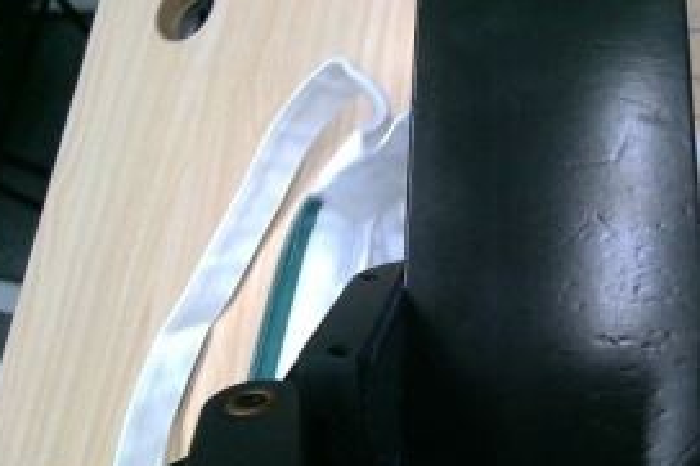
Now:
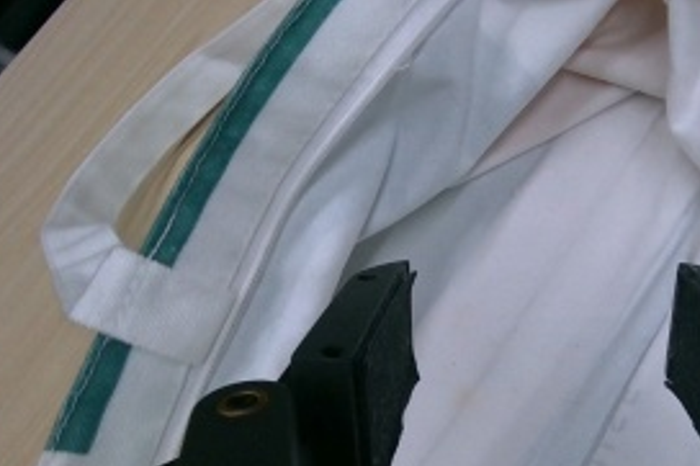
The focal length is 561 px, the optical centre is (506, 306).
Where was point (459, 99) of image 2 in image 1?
hidden
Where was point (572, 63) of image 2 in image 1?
hidden
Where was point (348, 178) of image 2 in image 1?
hidden
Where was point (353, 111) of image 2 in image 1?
hidden
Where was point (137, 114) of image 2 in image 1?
[135, 410]
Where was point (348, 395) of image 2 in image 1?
on the gripper
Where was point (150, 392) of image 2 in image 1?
out of view
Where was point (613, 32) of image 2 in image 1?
hidden
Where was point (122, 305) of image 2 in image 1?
out of view
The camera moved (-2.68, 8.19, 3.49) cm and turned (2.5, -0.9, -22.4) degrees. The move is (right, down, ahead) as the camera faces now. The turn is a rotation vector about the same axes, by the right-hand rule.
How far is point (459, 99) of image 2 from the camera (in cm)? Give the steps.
Match in image 1: hidden, so can't triangulate
Depth by eye ~ 20.5 cm
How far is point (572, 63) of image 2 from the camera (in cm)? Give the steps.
Match in image 1: hidden, so can't triangulate
Depth by eye ~ 23.4 cm
